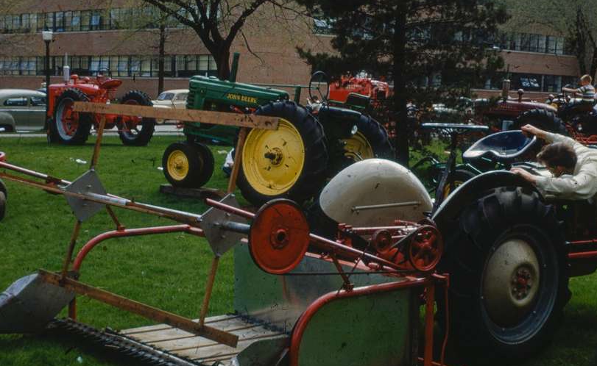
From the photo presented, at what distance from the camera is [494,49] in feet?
57.2

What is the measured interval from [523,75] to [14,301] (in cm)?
5887

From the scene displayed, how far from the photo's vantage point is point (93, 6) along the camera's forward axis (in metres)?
53.3

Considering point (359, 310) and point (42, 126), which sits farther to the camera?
point (42, 126)

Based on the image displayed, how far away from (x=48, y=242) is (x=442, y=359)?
570 cm

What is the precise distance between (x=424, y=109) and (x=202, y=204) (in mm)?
6112

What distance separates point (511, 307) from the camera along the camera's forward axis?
585 centimetres

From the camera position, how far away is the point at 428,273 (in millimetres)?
5240

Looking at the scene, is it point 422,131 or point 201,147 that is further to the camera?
point 422,131

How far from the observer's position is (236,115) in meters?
4.91

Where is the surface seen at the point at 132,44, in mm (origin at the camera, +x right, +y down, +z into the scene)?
(-9548, -7968, 52108)

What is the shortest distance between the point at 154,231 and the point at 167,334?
0.68 metres

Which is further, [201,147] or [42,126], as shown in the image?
[42,126]

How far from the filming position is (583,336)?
22.3 feet

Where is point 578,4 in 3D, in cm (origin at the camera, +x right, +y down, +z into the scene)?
(1176, -749, 3749)

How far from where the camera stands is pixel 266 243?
449 centimetres

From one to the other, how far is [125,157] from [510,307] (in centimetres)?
1274

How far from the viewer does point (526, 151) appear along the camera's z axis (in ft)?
24.9

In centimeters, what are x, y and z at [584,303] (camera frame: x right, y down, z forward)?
(251, 106, 780)

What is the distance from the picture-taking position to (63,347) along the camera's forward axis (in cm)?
606

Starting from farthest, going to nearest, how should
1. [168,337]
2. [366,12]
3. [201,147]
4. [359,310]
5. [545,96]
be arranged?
1. [545,96]
2. [366,12]
3. [201,147]
4. [168,337]
5. [359,310]

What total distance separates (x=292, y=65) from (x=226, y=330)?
151ft

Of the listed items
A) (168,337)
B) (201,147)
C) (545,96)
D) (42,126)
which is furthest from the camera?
(545,96)
